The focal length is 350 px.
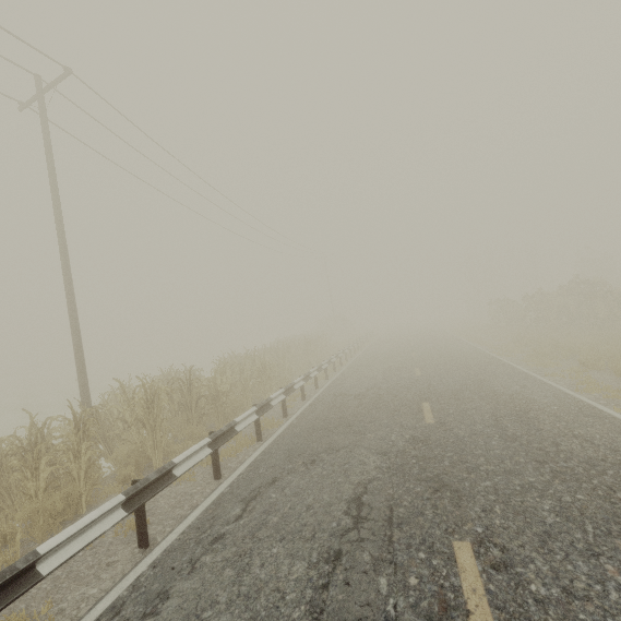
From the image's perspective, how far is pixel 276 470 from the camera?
6.29m

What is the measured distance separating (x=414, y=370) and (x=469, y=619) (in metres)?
12.1

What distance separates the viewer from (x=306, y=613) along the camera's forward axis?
10.0 feet

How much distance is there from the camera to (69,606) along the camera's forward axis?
378 centimetres

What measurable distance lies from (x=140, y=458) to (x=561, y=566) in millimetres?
7590

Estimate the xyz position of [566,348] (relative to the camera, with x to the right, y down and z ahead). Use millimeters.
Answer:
(10591, 1631, 14717)

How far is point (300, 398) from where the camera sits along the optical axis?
42.6 ft

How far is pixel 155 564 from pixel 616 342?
1868 centimetres

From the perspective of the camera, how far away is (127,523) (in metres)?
5.24

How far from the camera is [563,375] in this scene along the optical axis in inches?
459

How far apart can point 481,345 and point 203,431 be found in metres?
18.5

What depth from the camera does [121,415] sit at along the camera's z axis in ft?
30.7

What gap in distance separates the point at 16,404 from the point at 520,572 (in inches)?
1310

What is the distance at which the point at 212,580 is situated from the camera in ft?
12.0

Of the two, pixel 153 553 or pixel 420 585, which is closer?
pixel 420 585

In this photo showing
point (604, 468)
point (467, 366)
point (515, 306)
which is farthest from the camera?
point (515, 306)

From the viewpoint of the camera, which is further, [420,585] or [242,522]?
[242,522]

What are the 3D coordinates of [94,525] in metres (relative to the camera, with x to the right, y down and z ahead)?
(-2.41, 2.41, 3.83)

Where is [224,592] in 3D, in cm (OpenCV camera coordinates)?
(-87, 282, 346)

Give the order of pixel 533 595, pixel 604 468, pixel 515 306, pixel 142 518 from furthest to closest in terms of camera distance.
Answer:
pixel 515 306
pixel 604 468
pixel 142 518
pixel 533 595

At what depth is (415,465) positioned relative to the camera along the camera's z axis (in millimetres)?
5695

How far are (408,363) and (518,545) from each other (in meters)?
13.1

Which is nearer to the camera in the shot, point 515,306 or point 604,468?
point 604,468
